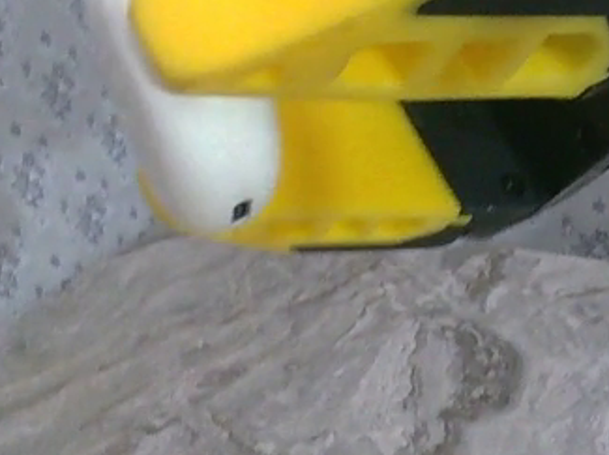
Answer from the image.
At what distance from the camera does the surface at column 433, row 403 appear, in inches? 18.8
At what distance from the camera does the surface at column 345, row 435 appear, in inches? 17.9
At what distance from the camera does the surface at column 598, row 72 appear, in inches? 4.2
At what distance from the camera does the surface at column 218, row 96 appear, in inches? 4.0
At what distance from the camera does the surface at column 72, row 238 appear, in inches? 28.3
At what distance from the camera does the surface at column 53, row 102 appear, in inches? 27.0
